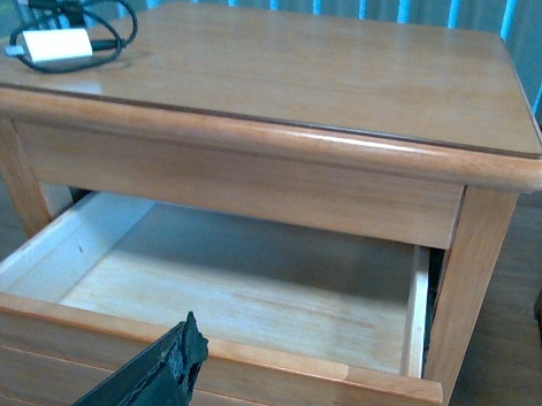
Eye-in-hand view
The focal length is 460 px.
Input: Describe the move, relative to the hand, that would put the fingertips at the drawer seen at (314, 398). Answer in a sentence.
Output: The displacement from the fingertips to the drawer seen at (314, 398) in the end-effector frame is 2.2 centimeters left, 15.7 centimeters down and 11.4 centimeters forward.
